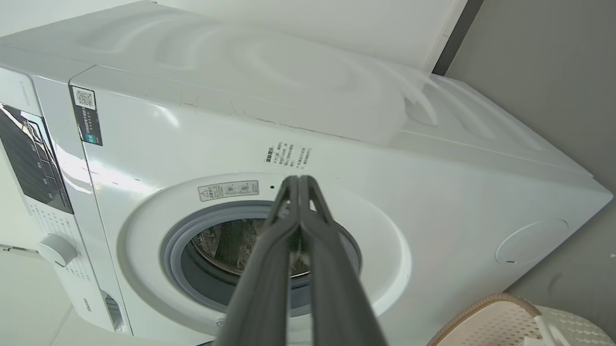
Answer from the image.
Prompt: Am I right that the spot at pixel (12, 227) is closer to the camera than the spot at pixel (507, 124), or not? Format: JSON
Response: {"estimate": false}

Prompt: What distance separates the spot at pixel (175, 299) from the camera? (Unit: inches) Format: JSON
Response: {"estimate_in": 20.9}

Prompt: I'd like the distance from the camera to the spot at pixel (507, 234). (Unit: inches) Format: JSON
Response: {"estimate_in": 16.6}

